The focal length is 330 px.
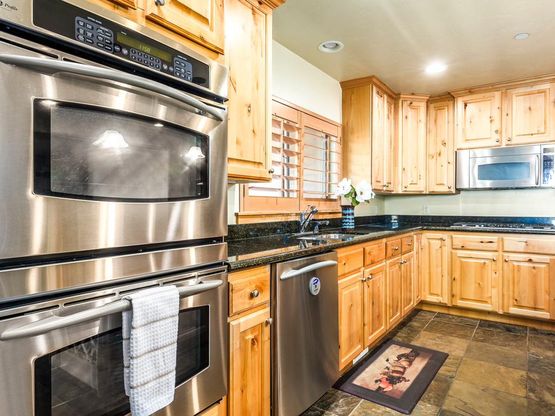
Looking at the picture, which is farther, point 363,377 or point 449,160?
point 449,160

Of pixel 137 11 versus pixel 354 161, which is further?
pixel 354 161

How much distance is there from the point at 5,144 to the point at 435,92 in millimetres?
4144

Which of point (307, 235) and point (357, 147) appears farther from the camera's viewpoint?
point (357, 147)

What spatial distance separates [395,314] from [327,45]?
239cm

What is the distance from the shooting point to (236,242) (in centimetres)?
215

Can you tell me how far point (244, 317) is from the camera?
1416mm

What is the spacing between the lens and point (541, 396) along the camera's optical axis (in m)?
1.98

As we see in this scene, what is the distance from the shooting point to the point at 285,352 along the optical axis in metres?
1.60

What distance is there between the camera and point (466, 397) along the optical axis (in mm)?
1992

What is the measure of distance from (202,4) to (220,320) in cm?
125

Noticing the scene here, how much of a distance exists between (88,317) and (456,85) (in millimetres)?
4016

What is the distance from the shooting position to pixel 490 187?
11.9ft

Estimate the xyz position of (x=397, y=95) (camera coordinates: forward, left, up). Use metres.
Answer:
(3.93, -1.44, 1.34)

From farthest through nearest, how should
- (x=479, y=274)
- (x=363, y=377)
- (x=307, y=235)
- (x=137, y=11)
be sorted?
1. (x=479, y=274)
2. (x=307, y=235)
3. (x=363, y=377)
4. (x=137, y=11)

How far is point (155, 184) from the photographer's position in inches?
41.2

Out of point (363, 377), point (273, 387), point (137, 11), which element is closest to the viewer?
point (137, 11)

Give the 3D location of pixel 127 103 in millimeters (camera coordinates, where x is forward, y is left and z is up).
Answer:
(959, 429, 300)

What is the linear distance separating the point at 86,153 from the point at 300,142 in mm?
2094

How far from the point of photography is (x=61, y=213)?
0.84 meters

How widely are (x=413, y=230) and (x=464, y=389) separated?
1596 mm

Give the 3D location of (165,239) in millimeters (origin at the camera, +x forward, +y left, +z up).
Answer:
(1082, 362, -101)

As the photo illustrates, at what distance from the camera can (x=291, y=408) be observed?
1630mm
